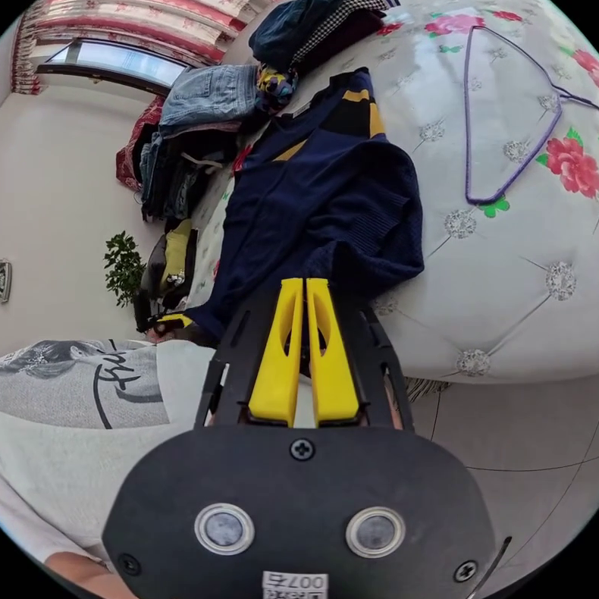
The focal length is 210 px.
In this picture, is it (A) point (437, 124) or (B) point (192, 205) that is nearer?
(A) point (437, 124)

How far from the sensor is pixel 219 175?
0.875 m

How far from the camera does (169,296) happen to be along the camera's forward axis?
0.937 m

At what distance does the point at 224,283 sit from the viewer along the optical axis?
581mm

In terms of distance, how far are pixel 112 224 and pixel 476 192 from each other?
7.250ft

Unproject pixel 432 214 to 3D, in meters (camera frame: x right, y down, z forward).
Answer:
(0.164, -0.100, 0.217)

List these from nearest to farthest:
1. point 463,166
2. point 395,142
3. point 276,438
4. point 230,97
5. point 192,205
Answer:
point 276,438 → point 463,166 → point 395,142 → point 230,97 → point 192,205

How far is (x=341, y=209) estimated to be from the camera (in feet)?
0.995

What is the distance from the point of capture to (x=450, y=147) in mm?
194

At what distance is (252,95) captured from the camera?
21.10 inches

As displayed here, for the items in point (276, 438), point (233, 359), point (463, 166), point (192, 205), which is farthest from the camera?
point (192, 205)

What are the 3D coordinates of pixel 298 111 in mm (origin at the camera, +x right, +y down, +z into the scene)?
(0, -539, 463)

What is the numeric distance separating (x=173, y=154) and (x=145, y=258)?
1.155 meters

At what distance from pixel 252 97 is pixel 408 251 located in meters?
0.794

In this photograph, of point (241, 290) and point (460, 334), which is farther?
point (241, 290)

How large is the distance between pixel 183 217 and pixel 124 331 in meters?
1.076

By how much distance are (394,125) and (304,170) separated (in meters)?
0.191

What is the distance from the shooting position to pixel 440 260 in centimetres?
20.9

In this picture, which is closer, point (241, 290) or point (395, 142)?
point (395, 142)

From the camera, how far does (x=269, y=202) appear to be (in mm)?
450

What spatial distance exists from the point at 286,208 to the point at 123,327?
1.762 metres

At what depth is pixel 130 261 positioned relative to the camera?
114.8 cm

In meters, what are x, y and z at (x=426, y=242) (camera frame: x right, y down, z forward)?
(0.152, -0.066, 0.222)
